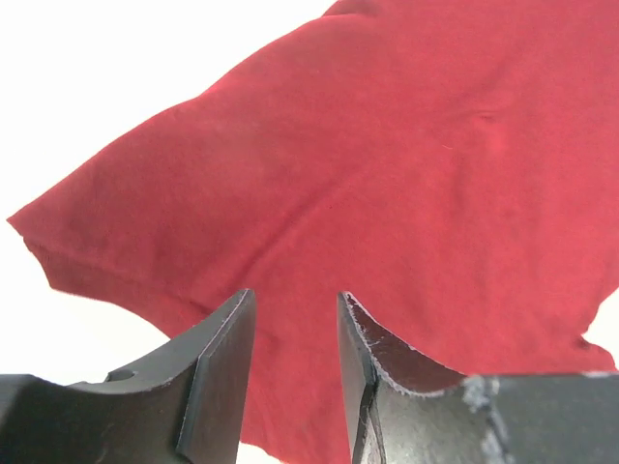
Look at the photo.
Could you work out the distance between the point at (423, 131) and the point at (113, 260)? (in cm) Format: JSON -> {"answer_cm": 19.7}
Depth to the point at (187, 43), please. (in cm) Format: JSON -> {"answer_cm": 18.3}
how far the point at (271, 306) from the point at (65, 318)
(in cm) Format: JSON -> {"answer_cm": 11.1}
From where the camera sits, does the point at (423, 131) lie nearer than the point at (65, 318)? Format: JSON -> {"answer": false}
which of the point at (271, 306) and the point at (113, 260) does the camera see from farther away
Format: JSON -> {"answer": "point at (271, 306)"}
How far is the point at (578, 77) from where the picture was taken? (in cm) Format: JSON -> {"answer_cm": 27.3}
Tell me how far it is between the point at (257, 221) and the point at (187, 43). (in cm) Format: JSON -> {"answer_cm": 9.8}
